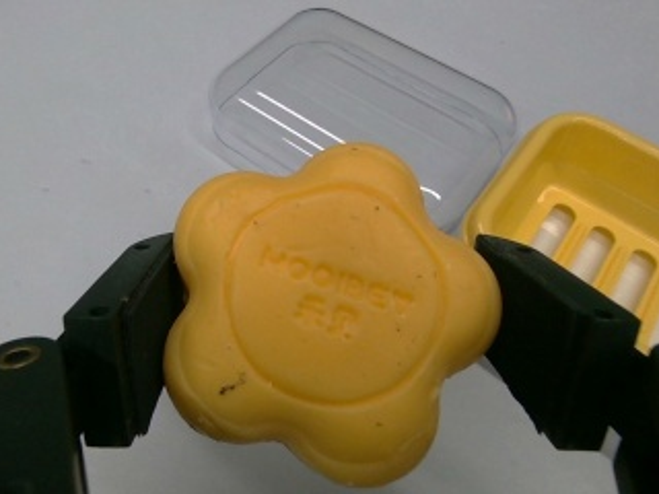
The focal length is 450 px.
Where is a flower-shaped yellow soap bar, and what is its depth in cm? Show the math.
Pixel: (340, 311)
Opposite edges: (279, 439), (382, 150)
Apparent size = √((382 − 279)² + (439 − 150)²) = 307 px
Physical size ≈ 5.3 cm
Distance = focal length × physical size ÷ apparent size = 450 × 5.3 ÷ 307 = 7.8 cm
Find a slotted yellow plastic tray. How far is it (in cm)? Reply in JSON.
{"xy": [592, 196], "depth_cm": 19.2}
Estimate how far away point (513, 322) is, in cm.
8.1
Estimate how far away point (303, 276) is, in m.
0.071
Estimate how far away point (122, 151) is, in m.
0.215
